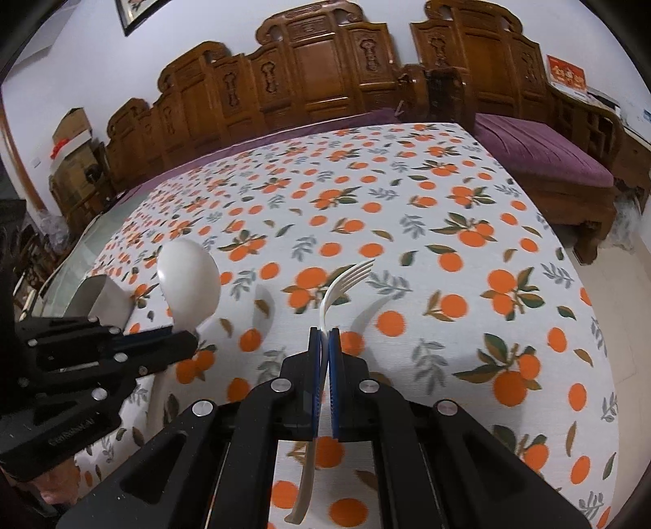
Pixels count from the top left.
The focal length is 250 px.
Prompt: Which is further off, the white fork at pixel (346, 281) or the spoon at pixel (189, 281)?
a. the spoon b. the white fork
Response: b. the white fork

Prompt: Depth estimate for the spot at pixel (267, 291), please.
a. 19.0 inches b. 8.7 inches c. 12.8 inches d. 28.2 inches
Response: b. 8.7 inches

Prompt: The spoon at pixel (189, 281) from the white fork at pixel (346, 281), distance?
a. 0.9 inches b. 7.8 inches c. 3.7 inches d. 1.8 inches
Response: c. 3.7 inches

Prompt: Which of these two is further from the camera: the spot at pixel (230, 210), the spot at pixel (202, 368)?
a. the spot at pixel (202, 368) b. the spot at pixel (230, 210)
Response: b. the spot at pixel (230, 210)

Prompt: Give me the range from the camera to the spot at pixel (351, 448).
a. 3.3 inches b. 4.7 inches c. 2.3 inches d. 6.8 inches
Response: b. 4.7 inches

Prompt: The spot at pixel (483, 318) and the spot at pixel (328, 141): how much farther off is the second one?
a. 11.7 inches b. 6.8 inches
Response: a. 11.7 inches

